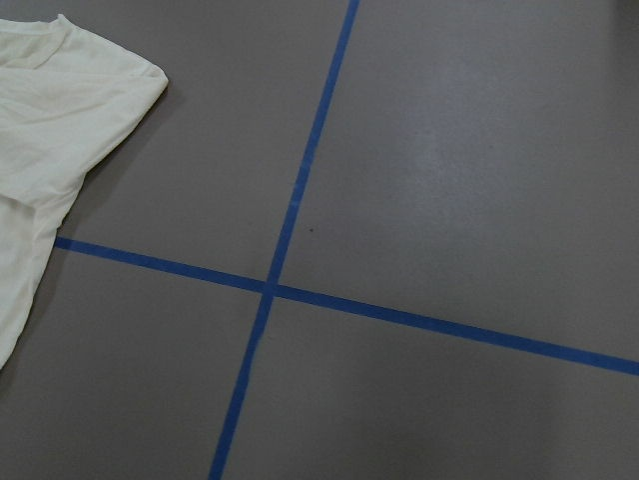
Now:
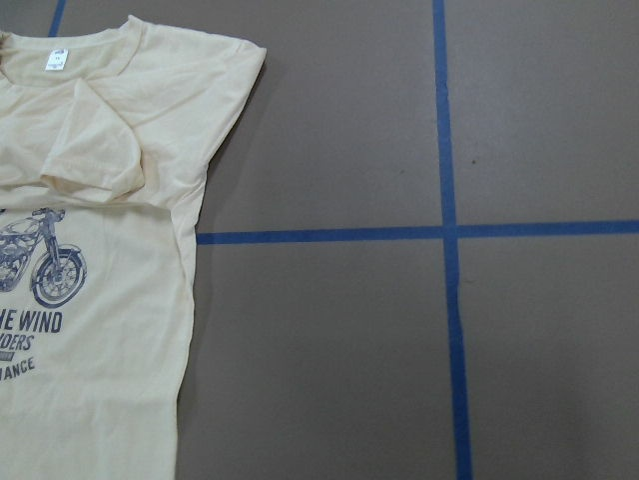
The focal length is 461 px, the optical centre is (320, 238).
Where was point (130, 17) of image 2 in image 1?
[59, 16]
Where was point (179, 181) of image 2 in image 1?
[50, 186]
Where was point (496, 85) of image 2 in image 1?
[353, 164]
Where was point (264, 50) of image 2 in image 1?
[165, 80]
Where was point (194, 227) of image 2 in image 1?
[55, 230]
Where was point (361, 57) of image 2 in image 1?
[250, 108]
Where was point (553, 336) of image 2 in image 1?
[323, 402]
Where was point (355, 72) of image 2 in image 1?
[240, 121]
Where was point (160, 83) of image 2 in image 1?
[68, 86]
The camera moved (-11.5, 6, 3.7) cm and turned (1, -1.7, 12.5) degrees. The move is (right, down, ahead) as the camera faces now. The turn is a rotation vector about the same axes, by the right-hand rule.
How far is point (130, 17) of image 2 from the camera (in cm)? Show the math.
Match in image 1: (59, 16)
Lens distortion: small
Without the rotation = (59, 16) rotated by (-1, 1.7, -12.5) degrees = (39, 88)
Shift in x = 39 − 130 = -91 px
Pixels from centre = 39 − 320 = -281 px
Depth = (focal length × move right − pixels from centre × move ahead) ÷ shift = (461 × (-11.5) − (-281) × 3.7) ÷ (-91) = (-5301.5 − (-1039.7)) ÷ (-91) = -4261.8 ÷ (-91) = 46.8 cm
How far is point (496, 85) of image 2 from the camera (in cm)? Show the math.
Match in image 1: (353, 164)
Lens distortion: small
Without the rotation = (353, 164) rotated by (-1, 1.7, -12.5) degrees = (351, 165)
Shift in x = 351 − 496 = -145 px
Pixels from centre = 351 − 320 = 31 px
Depth = (focal length × move right − pixels from centre × move ahead) ÷ shift = (461 × (-11.5) − 31 × 3.7) ÷ (-145) = (-5301.5 − 114.7) ÷ (-145) = -5416.2 ÷ (-145) = 37.4 cm
